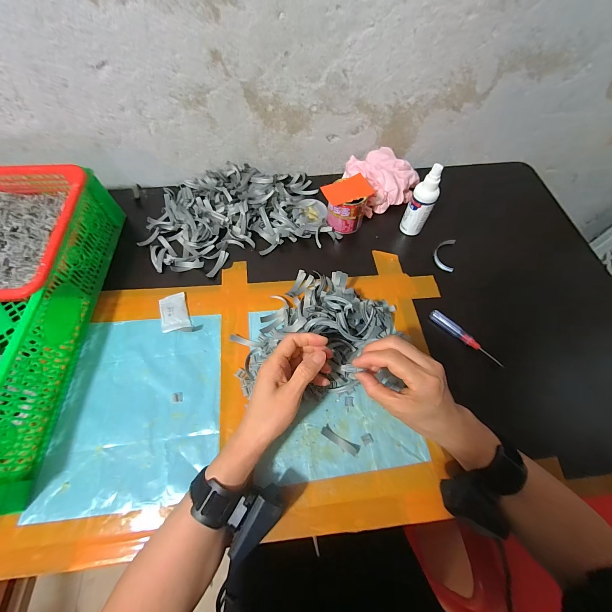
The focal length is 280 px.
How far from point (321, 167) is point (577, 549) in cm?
65.4

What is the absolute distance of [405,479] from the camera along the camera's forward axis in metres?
0.343

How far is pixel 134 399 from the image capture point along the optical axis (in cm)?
38.1

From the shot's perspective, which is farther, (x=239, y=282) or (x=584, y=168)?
(x=584, y=168)

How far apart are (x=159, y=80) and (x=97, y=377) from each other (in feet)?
1.473

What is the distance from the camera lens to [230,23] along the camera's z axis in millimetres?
381

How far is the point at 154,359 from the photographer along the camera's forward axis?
0.408 m

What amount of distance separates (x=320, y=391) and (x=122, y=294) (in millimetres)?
358

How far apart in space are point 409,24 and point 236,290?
0.463 m

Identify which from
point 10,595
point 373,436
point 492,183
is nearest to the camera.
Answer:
point 373,436

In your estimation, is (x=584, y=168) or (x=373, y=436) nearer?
(x=373, y=436)

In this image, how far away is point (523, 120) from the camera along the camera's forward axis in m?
0.551

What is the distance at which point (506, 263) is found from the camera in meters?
0.635

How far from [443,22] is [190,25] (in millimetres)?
354

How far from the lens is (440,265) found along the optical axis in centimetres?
48.9

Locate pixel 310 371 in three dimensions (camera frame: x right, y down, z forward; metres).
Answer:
(0.005, 0.069, 0.299)

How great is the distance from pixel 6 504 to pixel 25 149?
0.559 meters

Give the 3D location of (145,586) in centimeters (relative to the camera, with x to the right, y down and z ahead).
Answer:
(-14.3, 24.9, 25.1)

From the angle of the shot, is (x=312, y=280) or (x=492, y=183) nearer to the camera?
(x=312, y=280)

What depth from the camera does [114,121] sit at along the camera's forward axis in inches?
18.59

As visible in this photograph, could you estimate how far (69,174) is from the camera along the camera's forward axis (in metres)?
0.430

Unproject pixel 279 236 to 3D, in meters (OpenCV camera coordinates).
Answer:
(-0.048, -0.124, 0.507)

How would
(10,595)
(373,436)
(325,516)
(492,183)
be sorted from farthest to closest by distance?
(10,595) > (492,183) > (373,436) > (325,516)
